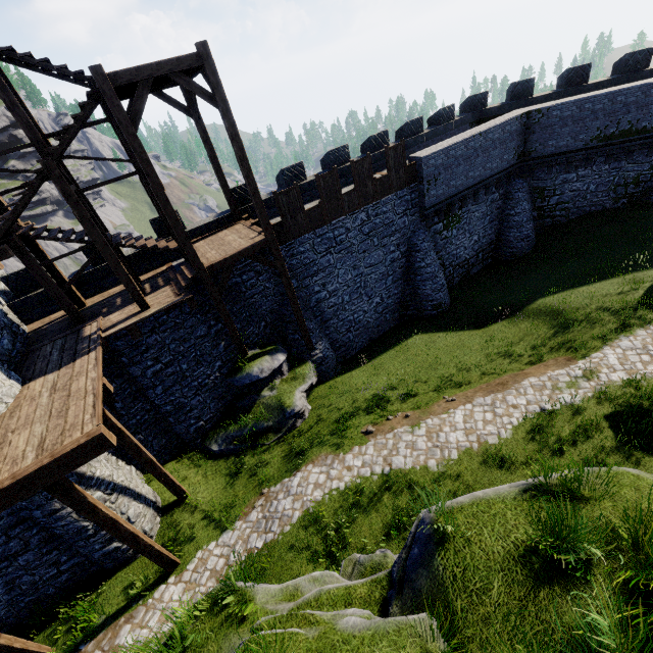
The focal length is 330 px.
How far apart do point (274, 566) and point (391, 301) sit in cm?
1441

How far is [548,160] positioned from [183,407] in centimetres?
2431

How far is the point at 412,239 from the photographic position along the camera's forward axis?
18266mm

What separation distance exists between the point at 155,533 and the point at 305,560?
18.5ft

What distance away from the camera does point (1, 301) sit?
1297cm

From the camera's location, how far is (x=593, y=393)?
11188 millimetres

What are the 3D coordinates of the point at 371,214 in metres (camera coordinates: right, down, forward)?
(2.29, -5.62, 16.44)

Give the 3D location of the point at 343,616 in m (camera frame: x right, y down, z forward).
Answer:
(0.25, 4.30, 4.84)

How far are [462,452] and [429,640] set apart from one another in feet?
22.9

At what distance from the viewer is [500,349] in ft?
50.5

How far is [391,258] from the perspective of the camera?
60.1 feet

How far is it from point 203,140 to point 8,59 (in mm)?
5856

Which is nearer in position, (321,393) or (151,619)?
(151,619)

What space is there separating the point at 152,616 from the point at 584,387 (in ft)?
50.6

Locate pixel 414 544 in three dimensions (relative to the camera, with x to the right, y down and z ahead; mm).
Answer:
(1528, 3771, 5652)

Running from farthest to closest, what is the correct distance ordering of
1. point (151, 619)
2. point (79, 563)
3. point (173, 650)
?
1. point (79, 563)
2. point (151, 619)
3. point (173, 650)

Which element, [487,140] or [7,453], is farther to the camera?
[487,140]

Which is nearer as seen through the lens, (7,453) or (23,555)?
(7,453)

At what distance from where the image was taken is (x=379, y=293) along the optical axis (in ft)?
62.1

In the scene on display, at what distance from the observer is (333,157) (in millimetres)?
18109

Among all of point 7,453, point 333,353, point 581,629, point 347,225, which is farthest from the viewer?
point 333,353

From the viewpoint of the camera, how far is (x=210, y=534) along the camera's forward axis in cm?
1103

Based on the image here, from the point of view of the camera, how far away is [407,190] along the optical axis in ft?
55.7
